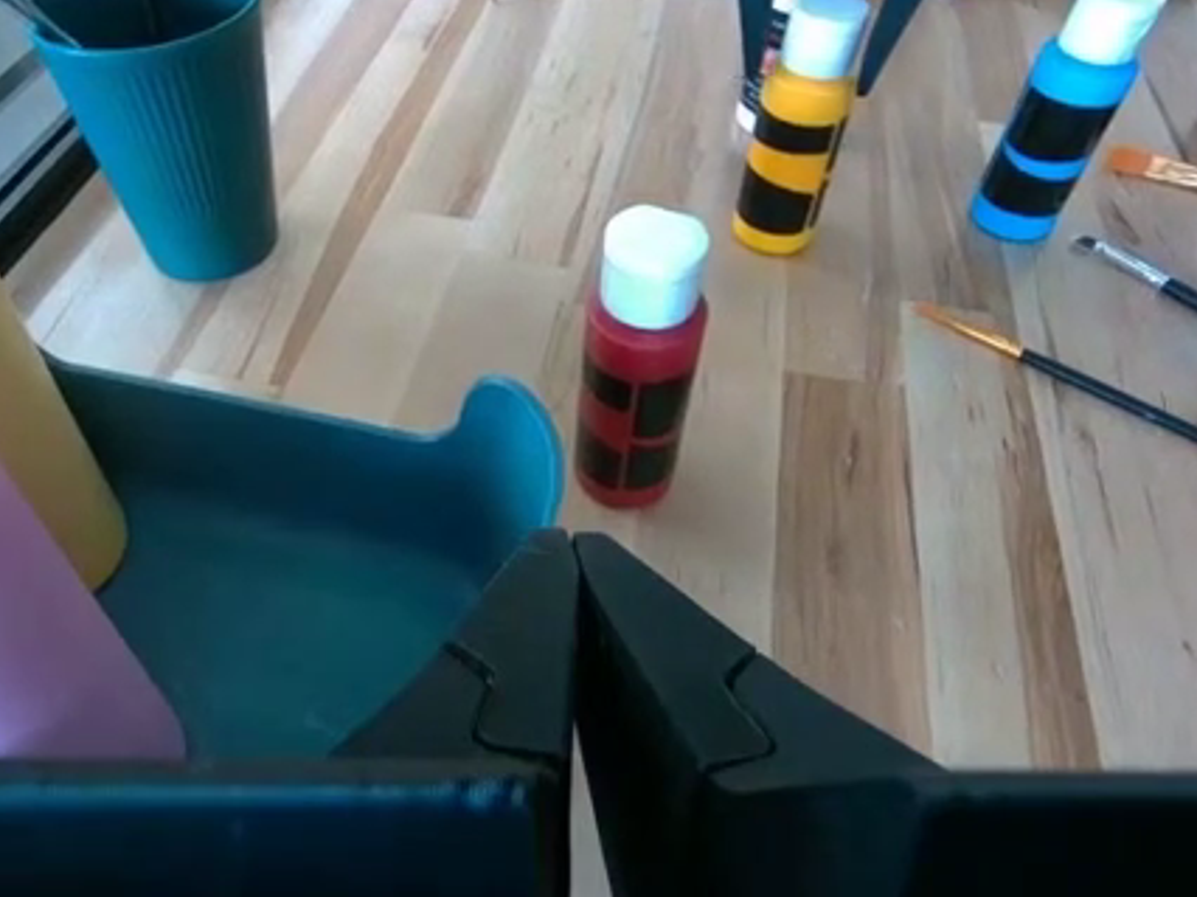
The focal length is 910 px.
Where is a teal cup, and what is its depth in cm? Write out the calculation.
Pixel: (161, 91)
Opposite edges: (77, 121), (264, 108)
Apparent size = √((264 - 77)² + (121 - 108)²) = 187 px
True size ≈ 6.5 cm
Depth = focal length × true size / apparent size = 910 × 6.5 / 187 = 31.6 cm
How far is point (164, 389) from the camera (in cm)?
26.5
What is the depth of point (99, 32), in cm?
33.6
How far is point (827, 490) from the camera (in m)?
0.302
